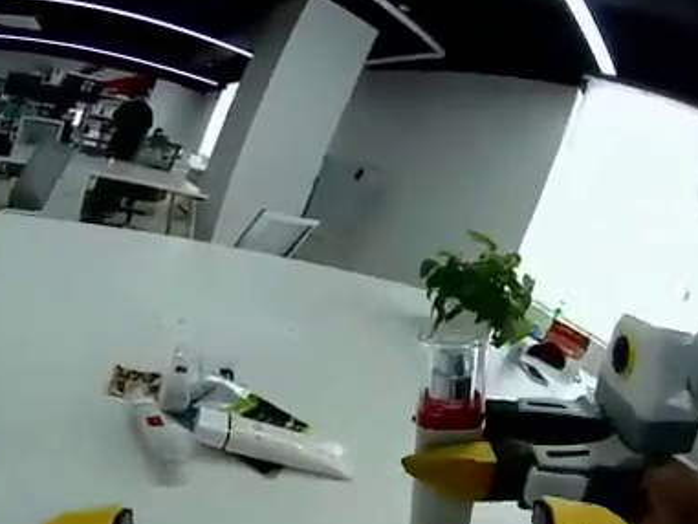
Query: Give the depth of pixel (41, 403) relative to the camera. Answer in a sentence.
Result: Pixel (41, 403) appears at a camera distance of 29.3 cm.
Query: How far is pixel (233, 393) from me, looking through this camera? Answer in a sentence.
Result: From the lens, pixel (233, 393) is about 46.8 cm away.
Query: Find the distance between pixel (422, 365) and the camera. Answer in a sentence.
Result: Pixel (422, 365) has a depth from the camera of 86.3 cm.
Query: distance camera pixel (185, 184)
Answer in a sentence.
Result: The distance from the camera to pixel (185, 184) is 278.3 cm.
